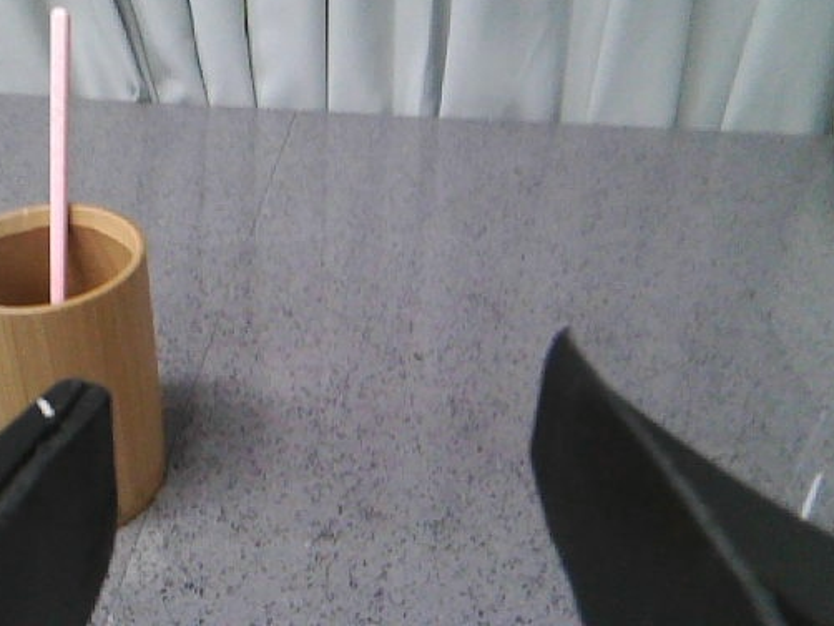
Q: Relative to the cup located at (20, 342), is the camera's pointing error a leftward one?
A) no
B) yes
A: A
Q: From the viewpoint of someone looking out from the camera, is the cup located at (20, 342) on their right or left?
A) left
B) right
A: A
